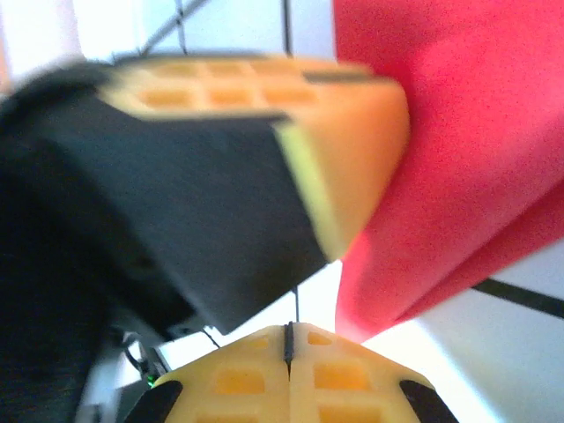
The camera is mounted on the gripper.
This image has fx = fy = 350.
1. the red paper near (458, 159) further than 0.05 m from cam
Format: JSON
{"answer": true}
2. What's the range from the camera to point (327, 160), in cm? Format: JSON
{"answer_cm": 6.3}
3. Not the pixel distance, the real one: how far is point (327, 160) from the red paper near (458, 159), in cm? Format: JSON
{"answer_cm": 3.1}
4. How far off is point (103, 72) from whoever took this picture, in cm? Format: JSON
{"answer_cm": 7.8}
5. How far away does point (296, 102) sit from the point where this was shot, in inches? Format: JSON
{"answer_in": 2.7}
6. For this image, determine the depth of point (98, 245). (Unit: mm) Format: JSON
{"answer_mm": 67}
